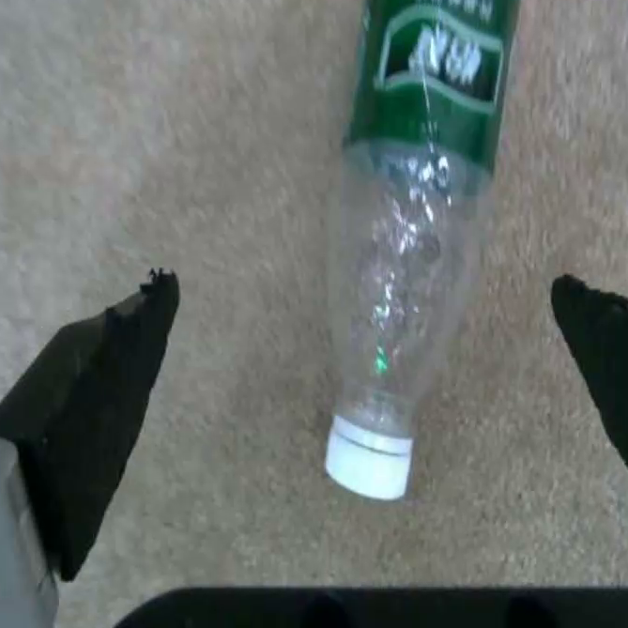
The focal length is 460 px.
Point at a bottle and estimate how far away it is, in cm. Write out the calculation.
Pixel: (414, 224)
Edges: (337, 211), (480, 232)
Span in pixels = √((480 - 337)² + (232 - 211)²) = 145 px
Actual span ≈ 5.2 cm
Distance from the camera = focal length × actual span / span in pixels = 460 × 5.2 / 145 = 16.5 cm
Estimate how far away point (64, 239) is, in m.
0.202
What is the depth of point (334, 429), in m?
0.170
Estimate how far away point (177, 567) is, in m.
0.192
